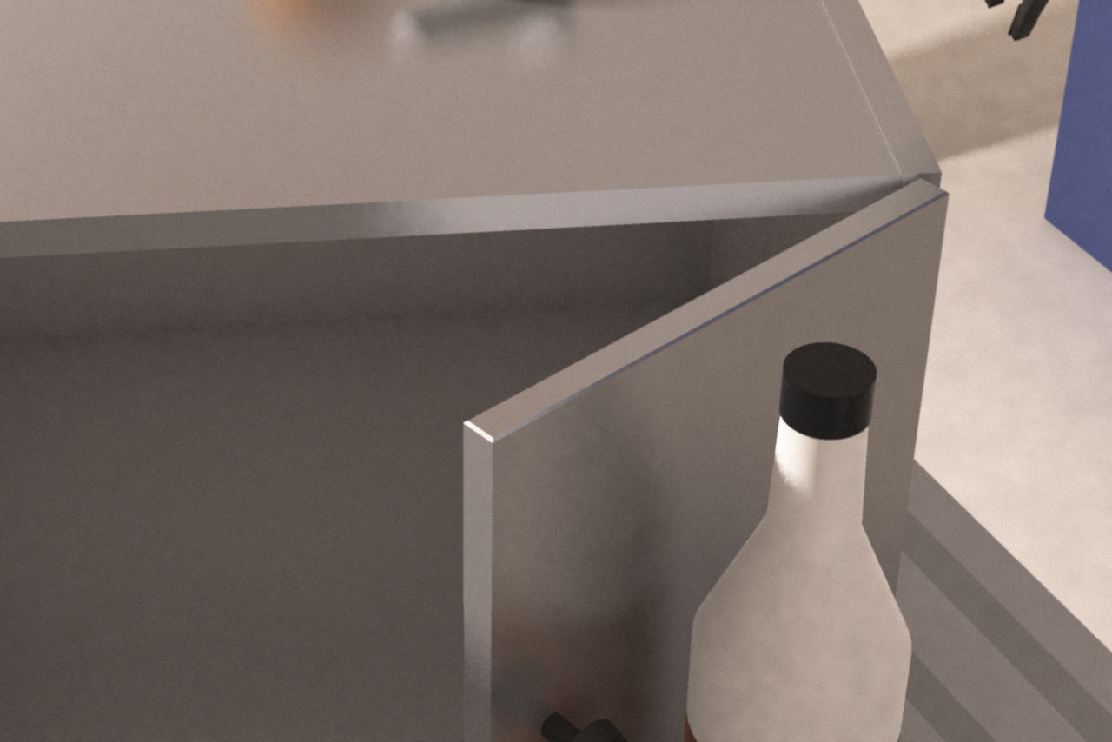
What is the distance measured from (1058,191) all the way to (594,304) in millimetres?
1399

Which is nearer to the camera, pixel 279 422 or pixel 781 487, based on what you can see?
pixel 781 487

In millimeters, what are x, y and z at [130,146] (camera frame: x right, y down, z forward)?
(-158, -84, 927)

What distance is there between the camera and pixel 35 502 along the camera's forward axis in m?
1.183

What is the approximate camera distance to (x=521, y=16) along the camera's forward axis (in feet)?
3.335

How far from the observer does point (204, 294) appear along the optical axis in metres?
1.291

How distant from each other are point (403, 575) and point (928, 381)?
4.421 feet

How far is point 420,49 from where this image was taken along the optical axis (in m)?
0.992

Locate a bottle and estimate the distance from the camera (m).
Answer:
(805, 585), 0.823 m

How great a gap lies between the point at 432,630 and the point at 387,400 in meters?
0.173

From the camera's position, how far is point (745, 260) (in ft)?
4.017

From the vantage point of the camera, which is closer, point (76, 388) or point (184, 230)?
point (184, 230)

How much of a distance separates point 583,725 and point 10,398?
46.1 cm

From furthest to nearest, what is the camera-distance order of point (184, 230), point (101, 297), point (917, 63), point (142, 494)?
point (917, 63), point (101, 297), point (142, 494), point (184, 230)

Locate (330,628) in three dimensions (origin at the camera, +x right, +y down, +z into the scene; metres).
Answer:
(-0.101, 0.115, 1.115)

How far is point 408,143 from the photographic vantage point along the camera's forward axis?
93.3cm

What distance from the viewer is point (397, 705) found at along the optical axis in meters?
1.076

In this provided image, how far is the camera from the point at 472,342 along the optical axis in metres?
1.296
